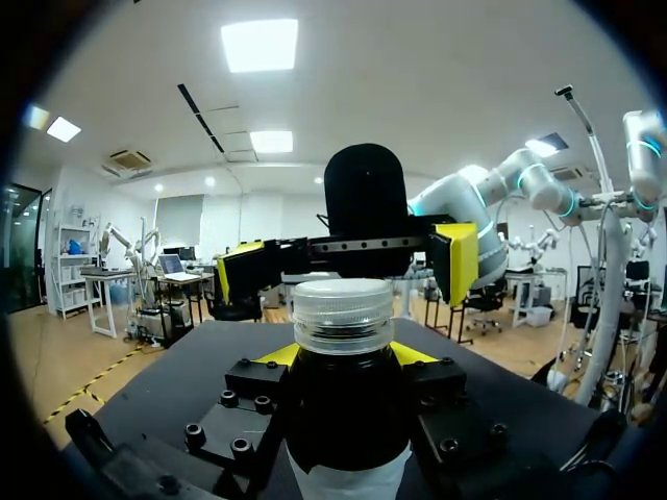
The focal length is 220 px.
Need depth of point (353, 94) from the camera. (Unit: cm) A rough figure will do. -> 169
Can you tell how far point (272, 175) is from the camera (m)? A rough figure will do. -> 3.61
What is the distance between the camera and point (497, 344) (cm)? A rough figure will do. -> 213
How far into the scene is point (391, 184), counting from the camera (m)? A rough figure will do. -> 0.20
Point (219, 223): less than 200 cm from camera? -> No
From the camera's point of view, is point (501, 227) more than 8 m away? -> No
